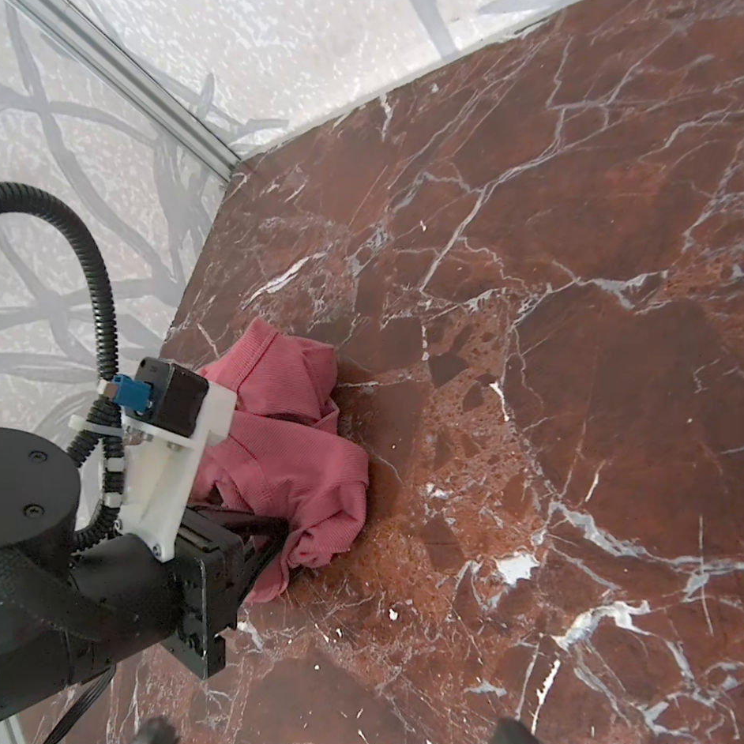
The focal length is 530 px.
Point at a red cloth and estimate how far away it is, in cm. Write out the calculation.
Pixel: (283, 467)
Edges: (237, 342), (307, 566)
Apparent size = √((307 - 237)² + (566 - 342)²) = 235 px
True size ≈ 16.0 cm
Distance = focal length × true size / apparent size = 530 × 16.0 / 235 = 36.1 cm
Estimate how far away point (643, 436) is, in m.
0.25
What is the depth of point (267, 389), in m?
0.37
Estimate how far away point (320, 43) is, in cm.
54.7
